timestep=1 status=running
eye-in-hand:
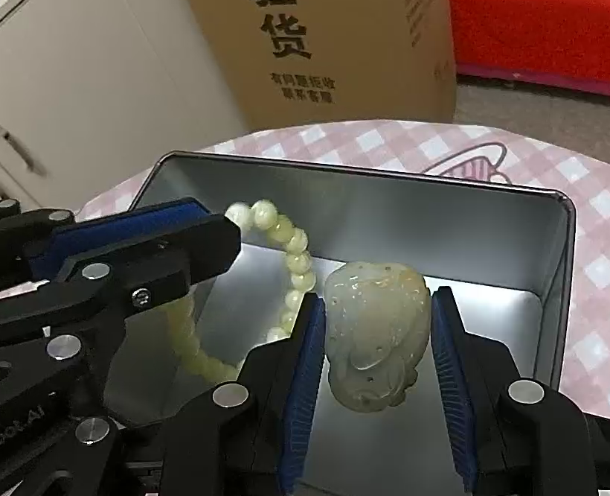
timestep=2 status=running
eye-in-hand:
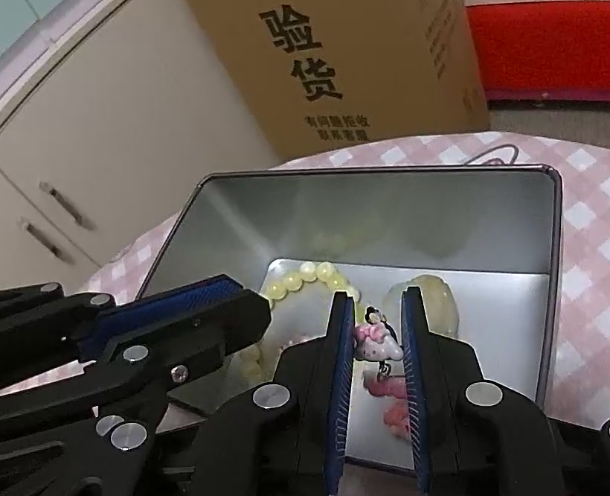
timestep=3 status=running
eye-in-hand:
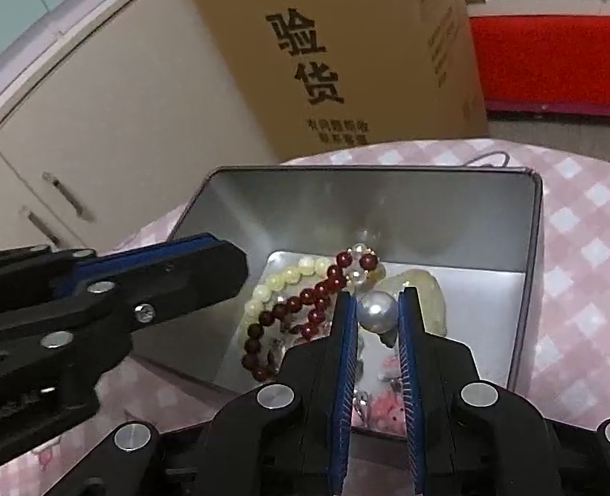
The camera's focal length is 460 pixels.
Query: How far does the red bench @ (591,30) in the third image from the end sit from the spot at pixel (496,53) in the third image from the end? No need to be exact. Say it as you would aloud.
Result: ten inches
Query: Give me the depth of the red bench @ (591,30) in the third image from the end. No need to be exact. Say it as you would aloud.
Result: thirty-two inches
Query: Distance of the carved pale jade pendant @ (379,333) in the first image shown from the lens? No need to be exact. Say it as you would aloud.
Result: five inches
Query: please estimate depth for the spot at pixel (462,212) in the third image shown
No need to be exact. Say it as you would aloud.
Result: seven inches
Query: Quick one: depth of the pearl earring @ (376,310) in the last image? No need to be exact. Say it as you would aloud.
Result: five inches
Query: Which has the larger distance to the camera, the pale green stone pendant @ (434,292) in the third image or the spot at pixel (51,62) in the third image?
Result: the spot at pixel (51,62) in the third image
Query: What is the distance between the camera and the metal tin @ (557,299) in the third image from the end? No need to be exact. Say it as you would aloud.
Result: four inches
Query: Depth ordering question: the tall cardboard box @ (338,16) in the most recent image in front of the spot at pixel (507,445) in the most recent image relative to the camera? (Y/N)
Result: N
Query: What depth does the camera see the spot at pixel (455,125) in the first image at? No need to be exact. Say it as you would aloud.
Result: nine inches
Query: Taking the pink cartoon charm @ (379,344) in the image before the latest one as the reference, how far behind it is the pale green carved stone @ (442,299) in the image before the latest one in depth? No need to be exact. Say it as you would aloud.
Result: two inches
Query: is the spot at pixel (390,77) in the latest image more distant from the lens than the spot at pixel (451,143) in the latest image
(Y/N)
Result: Y
